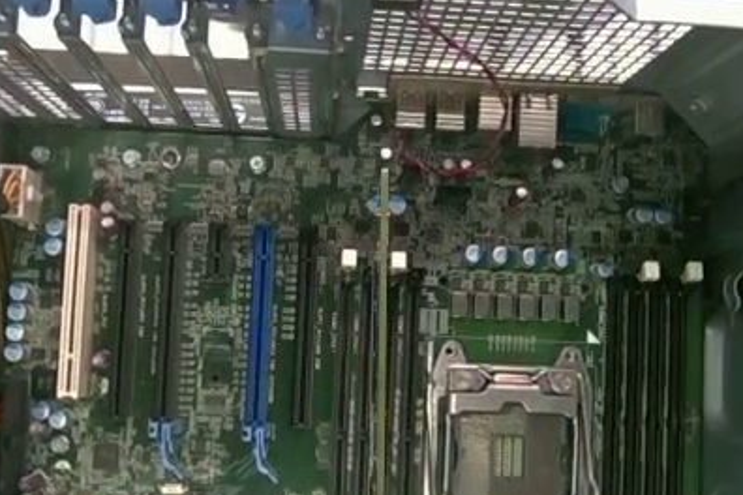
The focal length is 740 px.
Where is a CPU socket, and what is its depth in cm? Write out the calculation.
Location: (507, 454)
Edge pixels: (424, 455), (590, 455)
Apparent size = 590 − 424 = 166 px
True size ≈ 7.6 cm
Distance from the camera = focal length × true size ÷ apparent size = 740 × 7.6 ÷ 166 = 33.9 cm
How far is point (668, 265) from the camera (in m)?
0.339
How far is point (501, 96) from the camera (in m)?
0.319
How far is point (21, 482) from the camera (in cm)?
32.2
